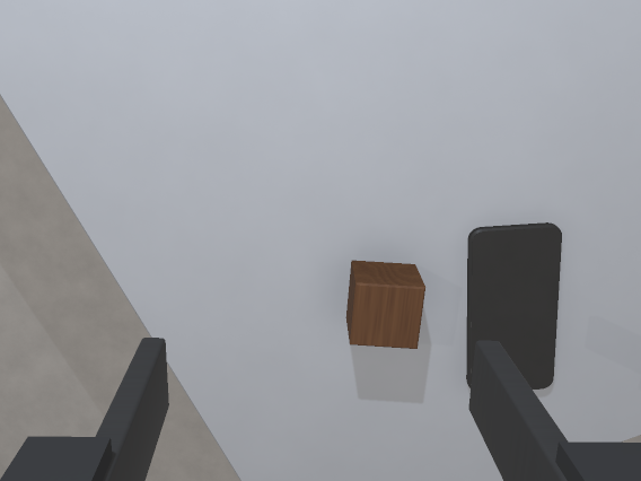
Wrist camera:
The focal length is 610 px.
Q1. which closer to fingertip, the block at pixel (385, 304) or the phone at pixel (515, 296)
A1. the block

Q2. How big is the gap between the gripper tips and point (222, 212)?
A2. 12.2 in

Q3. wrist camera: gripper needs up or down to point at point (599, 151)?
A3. up

